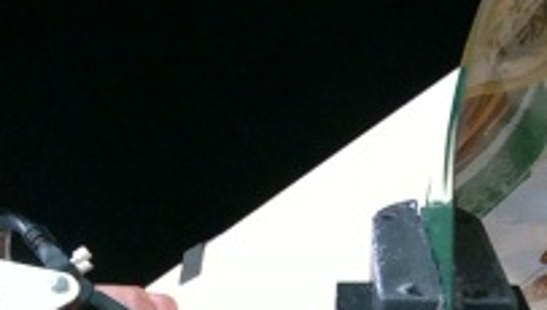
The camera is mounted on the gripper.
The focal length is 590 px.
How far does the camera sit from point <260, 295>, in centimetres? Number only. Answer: 42.6
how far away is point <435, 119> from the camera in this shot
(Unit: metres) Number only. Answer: 0.462
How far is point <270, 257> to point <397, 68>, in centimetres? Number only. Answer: 61.7
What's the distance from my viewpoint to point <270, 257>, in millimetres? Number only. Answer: 458
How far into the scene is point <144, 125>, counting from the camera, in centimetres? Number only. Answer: 100.0
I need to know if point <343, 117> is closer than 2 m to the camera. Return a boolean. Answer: True
